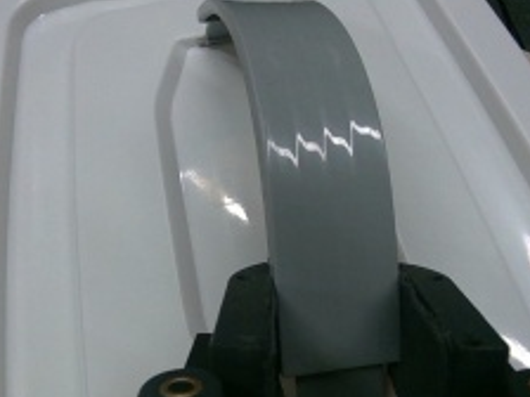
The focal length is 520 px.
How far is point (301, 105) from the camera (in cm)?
10.3
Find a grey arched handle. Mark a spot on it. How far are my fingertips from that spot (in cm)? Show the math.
Where the fingertips would meet: pixel (330, 301), depth ≈ 11.2 cm
Grey arched handle: pixel (318, 126), depth ≈ 10.1 cm
Ahead = object depth − fingertip depth = 10.1 − 11.2 = -1.1 cm
Right of the fingertips ≈ -0.3 cm
Down from the fingertips ≈ -3.5 cm
Distance = √(ahead² + right² + down²) = √((-1.1)² + (-0.3)² + (-3.5)²) = 3.7 cm
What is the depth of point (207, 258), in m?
0.19
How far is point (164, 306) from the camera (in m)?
0.18
